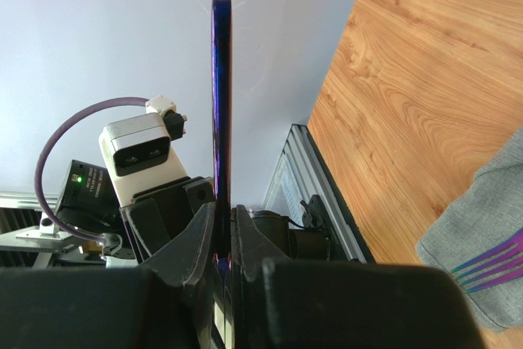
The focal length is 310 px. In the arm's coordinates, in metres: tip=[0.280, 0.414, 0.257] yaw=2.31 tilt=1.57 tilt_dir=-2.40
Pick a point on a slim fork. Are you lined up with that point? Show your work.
Slim fork: at (498, 260)
Where the gripper would land, going straight down: right of the picture
Gap right in the picture ≈ -0.047 m
Gap up in the picture ≈ 0.013 m
Picture right, in the arm's axes = (cos(yaw), sin(yaw)) = (cos(2.31), sin(2.31)) = (-0.674, 0.739)
Picture up, in the arm's axes = (-sin(yaw), cos(yaw)) = (-0.739, -0.674)
Move = gap right × picture right + gap up × picture up = -0.047 × (-0.674, 0.739) + 0.013 × (-0.739, -0.674) = (0.022, -0.043) m
Goal = tip + move = (0.280, 0.414) + (0.022, -0.043) = (0.302, 0.371) m
Length of the move = √(0.022² + (-0.043)²) = 0.048 m
Lined up (within 0.02 m)? 0.048 ≥ 0.02, so no
